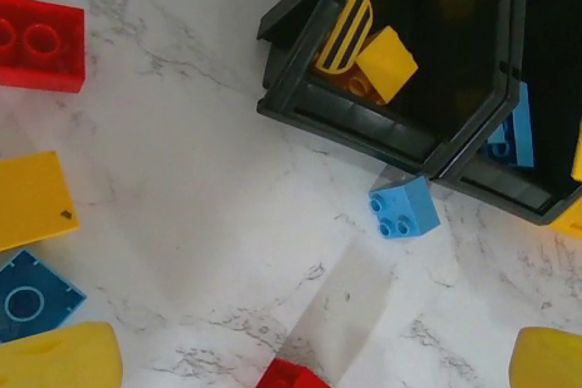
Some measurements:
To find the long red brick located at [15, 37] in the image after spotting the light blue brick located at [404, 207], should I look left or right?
left
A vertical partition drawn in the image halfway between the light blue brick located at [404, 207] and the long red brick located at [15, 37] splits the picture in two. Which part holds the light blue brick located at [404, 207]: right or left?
right
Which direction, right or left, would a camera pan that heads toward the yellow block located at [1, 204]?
left
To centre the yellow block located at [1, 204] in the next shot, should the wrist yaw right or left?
left
